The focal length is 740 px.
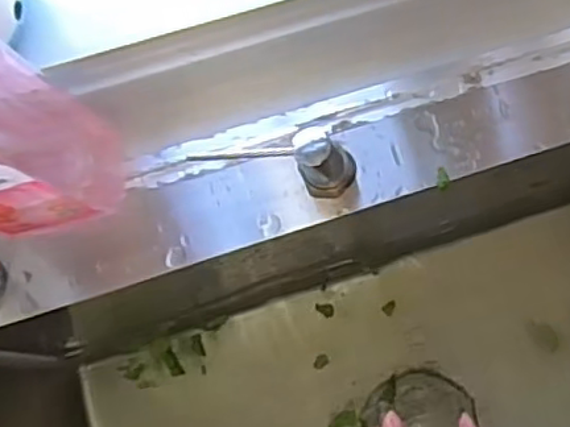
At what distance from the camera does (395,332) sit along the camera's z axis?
2.270 feet

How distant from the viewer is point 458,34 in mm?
672

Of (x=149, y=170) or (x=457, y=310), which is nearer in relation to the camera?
(x=149, y=170)

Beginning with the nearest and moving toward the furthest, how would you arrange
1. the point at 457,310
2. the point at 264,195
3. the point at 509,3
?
the point at 264,195, the point at 509,3, the point at 457,310

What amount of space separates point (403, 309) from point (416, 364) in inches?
2.05

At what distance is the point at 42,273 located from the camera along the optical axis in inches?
23.32

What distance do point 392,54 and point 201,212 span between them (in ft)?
0.830

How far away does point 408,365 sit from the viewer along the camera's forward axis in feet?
2.231

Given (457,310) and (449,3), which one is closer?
(449,3)

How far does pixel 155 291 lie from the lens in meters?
0.757

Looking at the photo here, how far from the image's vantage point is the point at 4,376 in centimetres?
68.1

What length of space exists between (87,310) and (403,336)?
0.968 feet

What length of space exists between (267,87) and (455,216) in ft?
0.700

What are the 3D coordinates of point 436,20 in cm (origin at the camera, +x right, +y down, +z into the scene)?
(14.0, -18.1, 67.1)

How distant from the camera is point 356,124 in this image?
57.6 centimetres

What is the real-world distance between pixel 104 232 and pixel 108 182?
0.041 metres

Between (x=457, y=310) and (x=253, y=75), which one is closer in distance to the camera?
(x=253, y=75)

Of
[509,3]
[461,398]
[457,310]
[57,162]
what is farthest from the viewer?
[457,310]

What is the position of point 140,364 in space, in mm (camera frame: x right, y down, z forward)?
(-125, 135, 727)

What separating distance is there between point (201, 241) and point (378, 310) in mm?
211

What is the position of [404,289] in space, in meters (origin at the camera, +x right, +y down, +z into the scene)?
(0.113, 0.071, 0.699)

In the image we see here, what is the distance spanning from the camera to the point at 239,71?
68.4 centimetres

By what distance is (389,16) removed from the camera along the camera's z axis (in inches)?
26.72
